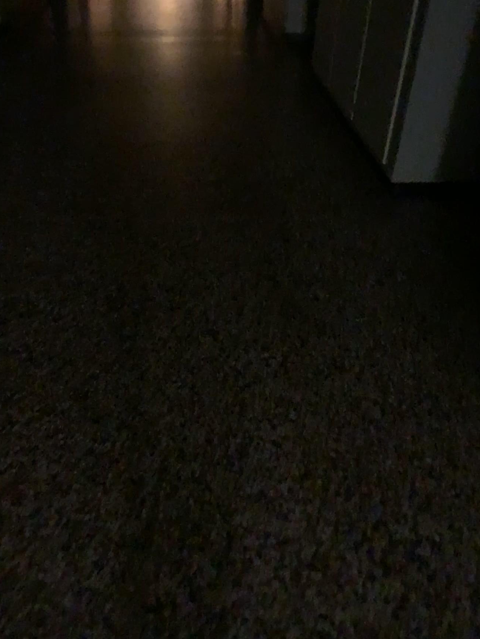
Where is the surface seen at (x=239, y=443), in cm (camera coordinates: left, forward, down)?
(0, 170, 35)

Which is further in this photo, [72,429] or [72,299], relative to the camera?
[72,299]

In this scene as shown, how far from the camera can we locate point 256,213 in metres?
2.82

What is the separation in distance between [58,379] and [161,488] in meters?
0.53

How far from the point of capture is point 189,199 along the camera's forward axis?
291 centimetres

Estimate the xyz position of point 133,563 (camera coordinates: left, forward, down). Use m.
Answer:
(0.25, 1.40, 0.57)

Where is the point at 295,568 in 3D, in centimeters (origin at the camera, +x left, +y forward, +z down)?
(-13, 141, 58)

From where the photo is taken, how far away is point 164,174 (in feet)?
10.3

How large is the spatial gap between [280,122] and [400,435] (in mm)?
2710

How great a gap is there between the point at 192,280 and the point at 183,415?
2.37 feet

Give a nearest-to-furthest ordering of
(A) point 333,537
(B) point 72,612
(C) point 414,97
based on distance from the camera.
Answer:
1. (B) point 72,612
2. (A) point 333,537
3. (C) point 414,97

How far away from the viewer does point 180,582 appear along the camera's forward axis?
136cm

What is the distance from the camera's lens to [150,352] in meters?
1.99

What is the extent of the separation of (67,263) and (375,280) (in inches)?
49.5

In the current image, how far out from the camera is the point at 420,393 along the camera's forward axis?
189cm

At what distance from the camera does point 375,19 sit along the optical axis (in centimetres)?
295

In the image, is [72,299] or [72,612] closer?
[72,612]

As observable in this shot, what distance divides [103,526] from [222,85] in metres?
3.81

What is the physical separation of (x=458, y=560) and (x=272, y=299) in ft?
3.68

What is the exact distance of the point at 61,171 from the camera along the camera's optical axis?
3114 millimetres

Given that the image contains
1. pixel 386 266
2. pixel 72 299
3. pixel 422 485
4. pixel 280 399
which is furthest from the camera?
pixel 386 266

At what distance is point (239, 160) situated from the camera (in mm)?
3327

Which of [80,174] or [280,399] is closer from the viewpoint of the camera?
[280,399]
